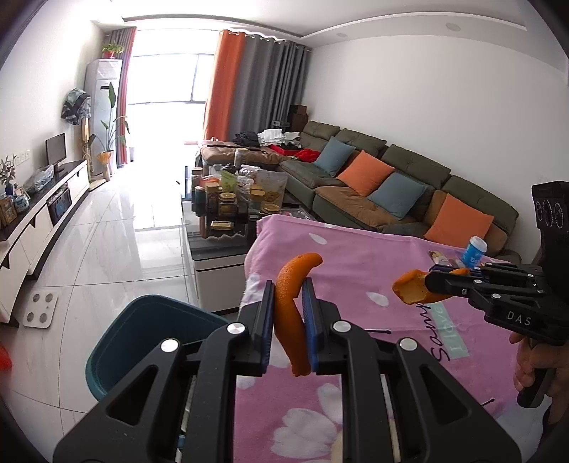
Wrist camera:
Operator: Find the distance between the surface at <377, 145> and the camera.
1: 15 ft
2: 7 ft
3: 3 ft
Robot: 2: 7 ft
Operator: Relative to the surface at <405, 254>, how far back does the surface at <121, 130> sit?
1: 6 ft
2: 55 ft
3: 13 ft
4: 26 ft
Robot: 1: 6 ft
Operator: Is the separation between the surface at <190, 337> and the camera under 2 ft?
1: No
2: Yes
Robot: 2: Yes
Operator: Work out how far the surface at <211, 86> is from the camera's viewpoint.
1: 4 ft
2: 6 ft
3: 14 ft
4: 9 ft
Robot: 4: 9 ft
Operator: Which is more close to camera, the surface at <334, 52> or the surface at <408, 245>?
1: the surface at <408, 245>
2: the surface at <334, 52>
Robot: 1: the surface at <408, 245>
